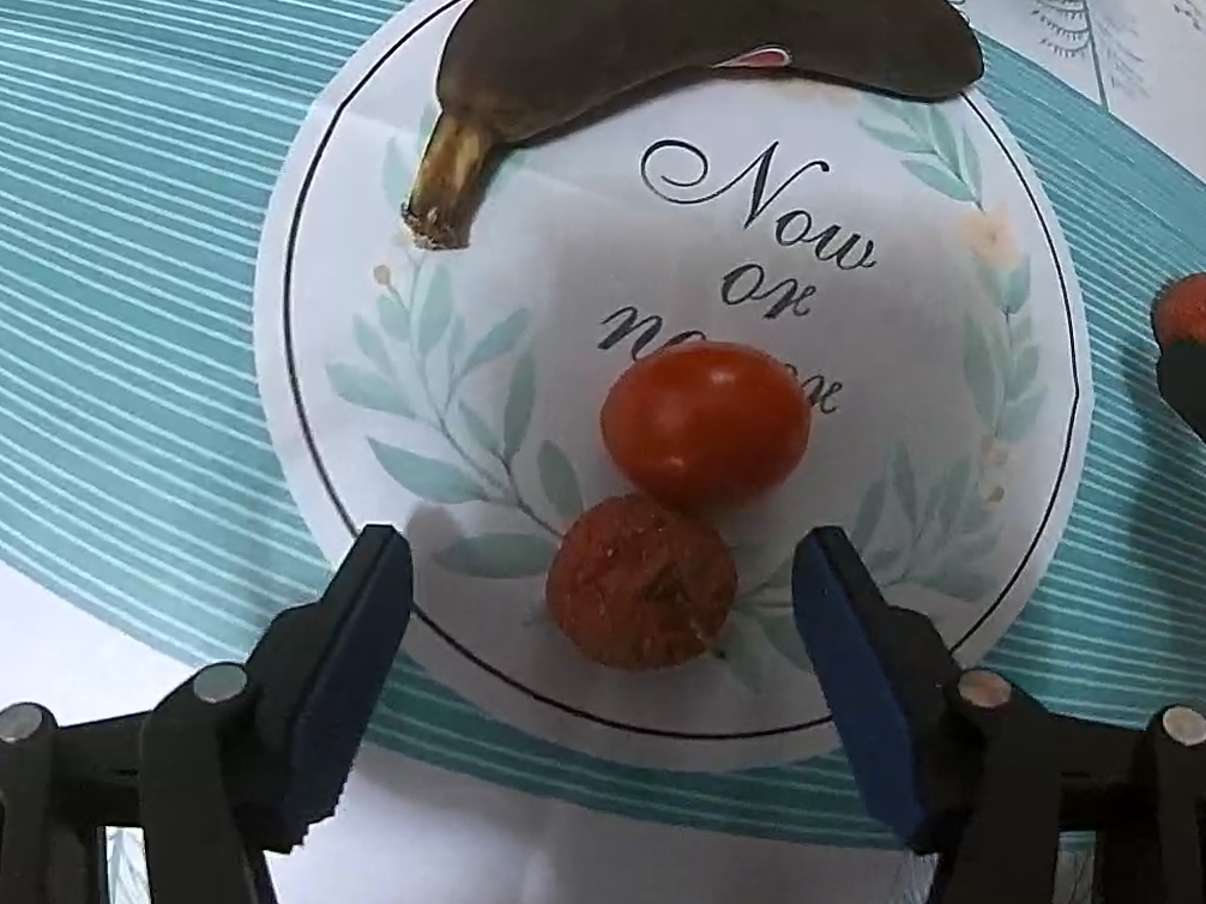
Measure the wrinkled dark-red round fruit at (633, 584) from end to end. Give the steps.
Actual size ≈ 3.0 cm
Edges: (559, 552), (723, 624)
Size in the image = sqrt((723 - 559)^2 + (624 - 552)^2) = 179 px
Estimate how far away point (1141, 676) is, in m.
0.15
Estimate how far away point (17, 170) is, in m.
0.14
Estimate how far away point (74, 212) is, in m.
0.14
